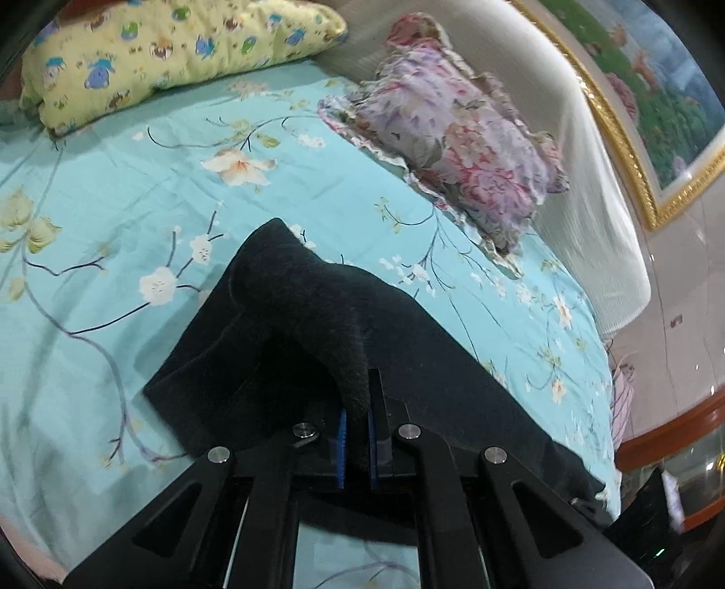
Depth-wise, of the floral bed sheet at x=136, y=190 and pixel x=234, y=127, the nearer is the floral bed sheet at x=136, y=190.
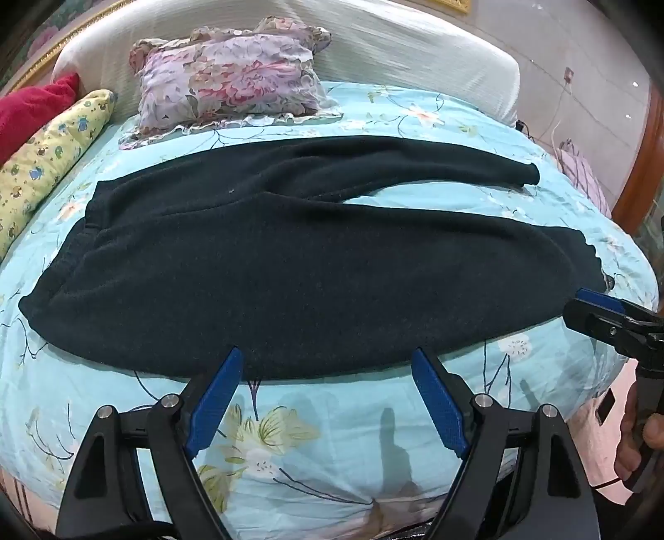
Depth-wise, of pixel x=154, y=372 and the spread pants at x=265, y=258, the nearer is pixel x=154, y=372.
